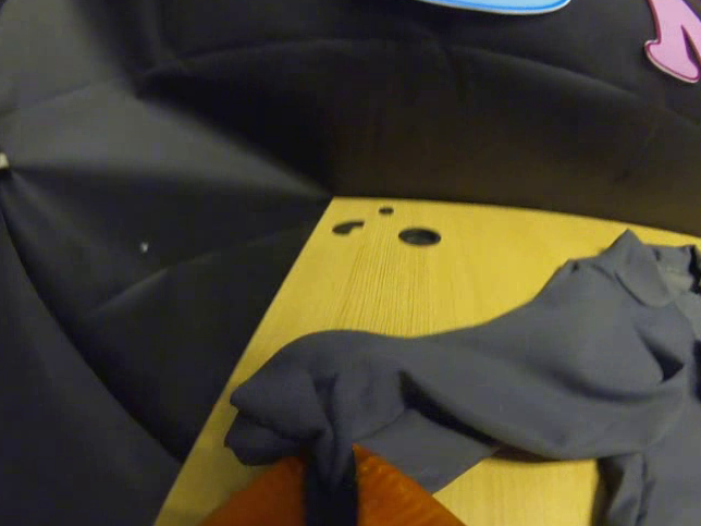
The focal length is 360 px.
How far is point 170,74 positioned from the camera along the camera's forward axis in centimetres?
35.5

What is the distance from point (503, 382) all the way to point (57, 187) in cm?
52.7

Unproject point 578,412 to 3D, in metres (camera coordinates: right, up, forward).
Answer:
(0.150, -0.103, 0.170)

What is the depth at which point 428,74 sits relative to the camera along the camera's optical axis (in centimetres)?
35.9

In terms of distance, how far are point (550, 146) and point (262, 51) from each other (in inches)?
15.58

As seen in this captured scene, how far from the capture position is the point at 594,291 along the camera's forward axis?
0.283 m

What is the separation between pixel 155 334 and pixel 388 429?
1.368 ft

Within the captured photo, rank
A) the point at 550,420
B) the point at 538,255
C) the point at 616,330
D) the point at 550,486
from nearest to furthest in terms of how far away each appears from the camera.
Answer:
the point at 550,486 → the point at 550,420 → the point at 616,330 → the point at 538,255

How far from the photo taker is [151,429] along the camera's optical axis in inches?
16.92

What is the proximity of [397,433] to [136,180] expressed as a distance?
449 mm

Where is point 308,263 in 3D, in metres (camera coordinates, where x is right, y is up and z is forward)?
(-0.046, 0.000, 0.385)

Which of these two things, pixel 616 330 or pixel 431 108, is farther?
pixel 431 108

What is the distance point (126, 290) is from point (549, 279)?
531mm

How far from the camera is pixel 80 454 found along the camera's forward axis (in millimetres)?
300

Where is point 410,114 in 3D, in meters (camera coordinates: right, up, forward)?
(0.079, 0.219, 0.411)

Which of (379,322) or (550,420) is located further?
(379,322)

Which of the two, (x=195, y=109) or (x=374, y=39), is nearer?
(x=374, y=39)

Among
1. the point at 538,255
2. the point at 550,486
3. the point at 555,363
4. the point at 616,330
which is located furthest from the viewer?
the point at 538,255

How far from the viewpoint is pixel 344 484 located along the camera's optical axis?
4.04 inches

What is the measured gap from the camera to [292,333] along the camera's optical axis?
0.924ft

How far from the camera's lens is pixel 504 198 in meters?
0.490

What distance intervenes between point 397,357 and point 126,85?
49.5 cm

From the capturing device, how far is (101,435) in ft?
1.126
